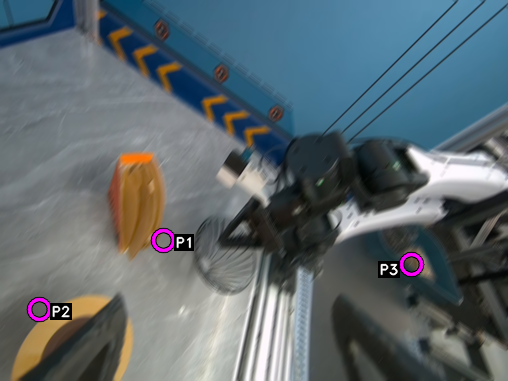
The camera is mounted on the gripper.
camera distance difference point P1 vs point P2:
14cm.
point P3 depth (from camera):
77cm.
